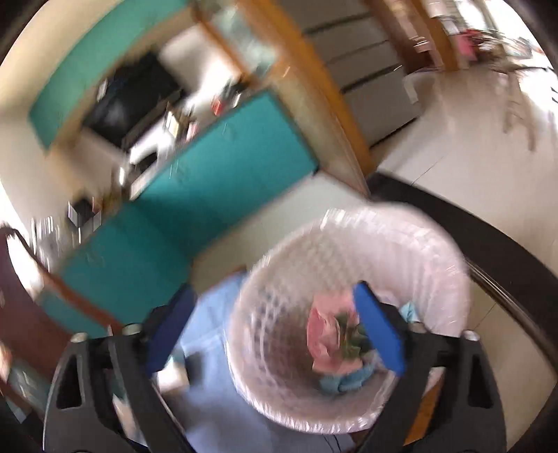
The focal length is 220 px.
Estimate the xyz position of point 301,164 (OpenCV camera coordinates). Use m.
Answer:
(0.184, -0.457, 1.553)

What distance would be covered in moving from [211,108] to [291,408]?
2.014 metres

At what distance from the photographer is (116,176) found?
4.683 ft

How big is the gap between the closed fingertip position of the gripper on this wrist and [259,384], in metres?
0.147

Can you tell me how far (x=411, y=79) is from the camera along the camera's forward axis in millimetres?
2278

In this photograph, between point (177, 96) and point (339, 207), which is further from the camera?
point (177, 96)

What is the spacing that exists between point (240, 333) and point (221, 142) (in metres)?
1.359

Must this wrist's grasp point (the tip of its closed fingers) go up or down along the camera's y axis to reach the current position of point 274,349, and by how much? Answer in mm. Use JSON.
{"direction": "down", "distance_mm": 143}

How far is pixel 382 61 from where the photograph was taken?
1.104 m

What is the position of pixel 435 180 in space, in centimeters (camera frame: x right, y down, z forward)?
(80.6, -23.3, 85.3)

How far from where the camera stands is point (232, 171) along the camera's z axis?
146.4 centimetres

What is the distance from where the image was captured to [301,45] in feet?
2.646

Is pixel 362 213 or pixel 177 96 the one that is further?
pixel 177 96

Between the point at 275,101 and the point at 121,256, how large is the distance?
1.395m

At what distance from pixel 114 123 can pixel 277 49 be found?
1520 millimetres

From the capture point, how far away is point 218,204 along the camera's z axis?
1.542 metres

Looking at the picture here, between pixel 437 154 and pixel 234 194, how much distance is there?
1.406 meters

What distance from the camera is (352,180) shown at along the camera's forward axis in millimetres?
1102

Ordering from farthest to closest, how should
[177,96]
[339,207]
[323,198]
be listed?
[177,96] → [323,198] → [339,207]

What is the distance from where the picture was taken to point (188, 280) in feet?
4.863

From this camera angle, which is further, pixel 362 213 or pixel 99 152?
pixel 99 152

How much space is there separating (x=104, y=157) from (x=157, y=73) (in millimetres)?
972

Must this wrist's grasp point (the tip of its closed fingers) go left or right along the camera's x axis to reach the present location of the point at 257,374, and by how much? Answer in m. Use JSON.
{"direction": "left", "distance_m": 0.023}

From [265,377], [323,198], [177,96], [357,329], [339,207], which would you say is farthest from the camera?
[177,96]

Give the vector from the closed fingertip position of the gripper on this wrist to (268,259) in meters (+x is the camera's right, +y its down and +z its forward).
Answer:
(-0.014, 0.014, 0.194)

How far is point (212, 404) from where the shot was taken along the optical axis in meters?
0.219

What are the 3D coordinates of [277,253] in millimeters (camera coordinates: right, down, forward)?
(1, 41, 325)
